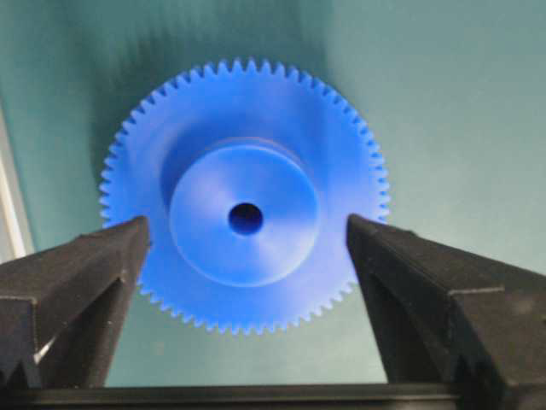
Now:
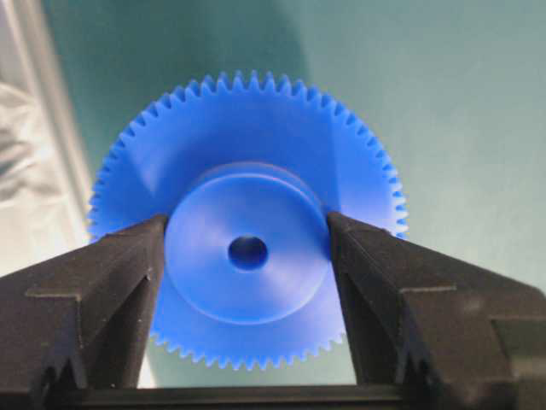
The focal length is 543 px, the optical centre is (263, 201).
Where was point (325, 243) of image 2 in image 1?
moved
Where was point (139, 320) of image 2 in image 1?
on the gripper
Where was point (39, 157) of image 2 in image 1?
out of view
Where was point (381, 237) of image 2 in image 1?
on the gripper
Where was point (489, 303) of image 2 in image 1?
on the gripper
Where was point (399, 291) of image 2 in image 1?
on the gripper
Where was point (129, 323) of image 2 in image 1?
on the gripper
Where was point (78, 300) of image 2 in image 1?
on the gripper
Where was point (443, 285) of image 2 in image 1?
on the gripper
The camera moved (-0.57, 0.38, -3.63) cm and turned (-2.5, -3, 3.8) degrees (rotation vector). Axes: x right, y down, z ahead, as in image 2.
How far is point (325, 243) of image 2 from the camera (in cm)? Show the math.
Same point in image 1: it moved, so can't triangulate
Estimated depth: about 15.6 cm
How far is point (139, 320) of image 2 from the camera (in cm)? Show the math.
Same point in image 1: it moves with the camera, so can't triangulate
Estimated depth: about 14.4 cm
